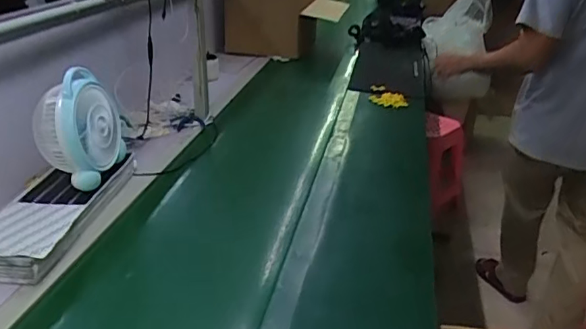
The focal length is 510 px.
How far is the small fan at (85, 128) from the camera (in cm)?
118.3
